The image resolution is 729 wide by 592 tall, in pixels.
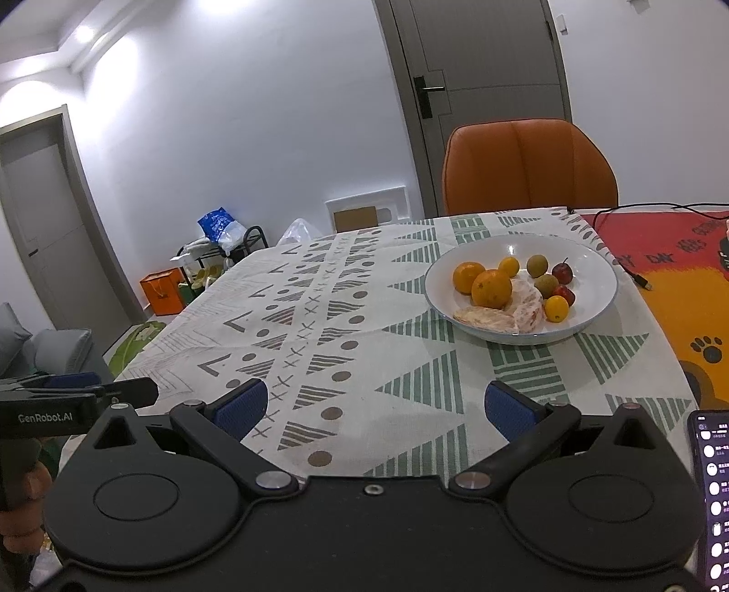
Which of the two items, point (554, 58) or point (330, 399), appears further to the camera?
point (554, 58)

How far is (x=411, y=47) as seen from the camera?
1349 millimetres

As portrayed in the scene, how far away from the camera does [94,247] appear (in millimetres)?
2040

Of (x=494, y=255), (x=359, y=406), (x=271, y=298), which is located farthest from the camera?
(x=271, y=298)

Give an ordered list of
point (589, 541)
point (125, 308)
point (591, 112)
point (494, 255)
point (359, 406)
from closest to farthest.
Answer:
point (589, 541), point (359, 406), point (494, 255), point (591, 112), point (125, 308)

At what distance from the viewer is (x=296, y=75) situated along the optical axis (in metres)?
1.507

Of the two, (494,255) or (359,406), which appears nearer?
(359,406)

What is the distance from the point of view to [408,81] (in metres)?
1.452

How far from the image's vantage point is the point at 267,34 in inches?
54.37

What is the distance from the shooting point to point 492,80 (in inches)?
53.86

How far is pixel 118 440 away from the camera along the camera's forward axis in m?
0.066

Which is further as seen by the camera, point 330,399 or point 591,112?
point 591,112

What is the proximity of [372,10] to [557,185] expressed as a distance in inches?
53.90

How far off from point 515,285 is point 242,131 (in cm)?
192.8

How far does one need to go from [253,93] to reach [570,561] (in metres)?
2.098

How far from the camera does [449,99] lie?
1465mm

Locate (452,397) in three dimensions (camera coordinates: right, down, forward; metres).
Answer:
(0.062, 0.078, 0.260)

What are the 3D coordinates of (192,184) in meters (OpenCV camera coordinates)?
(-1.209, -0.774, 1.939)

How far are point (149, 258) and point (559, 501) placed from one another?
9.709 feet

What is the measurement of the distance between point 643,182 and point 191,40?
2471mm

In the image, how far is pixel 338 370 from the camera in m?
0.325

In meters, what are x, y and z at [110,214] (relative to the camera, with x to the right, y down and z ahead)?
(-2.149, -0.704, 2.089)

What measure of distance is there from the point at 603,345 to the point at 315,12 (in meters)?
1.946
